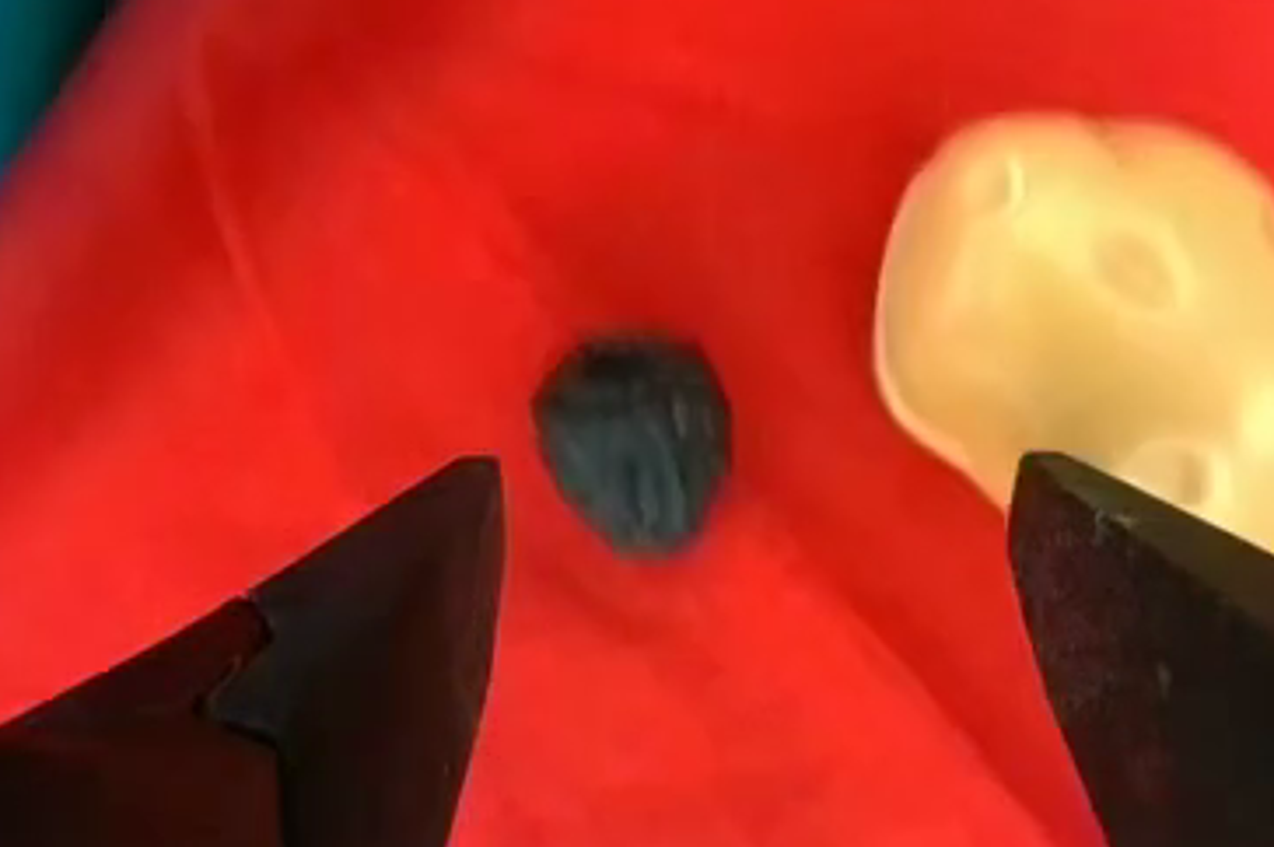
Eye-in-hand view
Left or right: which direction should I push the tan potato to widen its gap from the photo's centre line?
Right
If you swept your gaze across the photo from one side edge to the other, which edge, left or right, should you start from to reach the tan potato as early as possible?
Right
